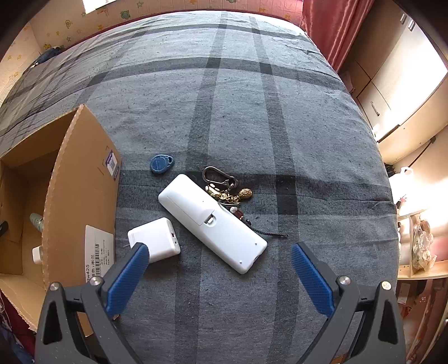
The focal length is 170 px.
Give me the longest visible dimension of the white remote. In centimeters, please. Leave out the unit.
13.2
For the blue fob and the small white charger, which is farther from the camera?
blue fob
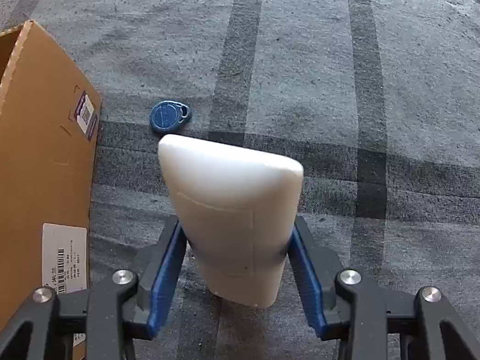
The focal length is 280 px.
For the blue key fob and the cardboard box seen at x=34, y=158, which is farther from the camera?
blue key fob
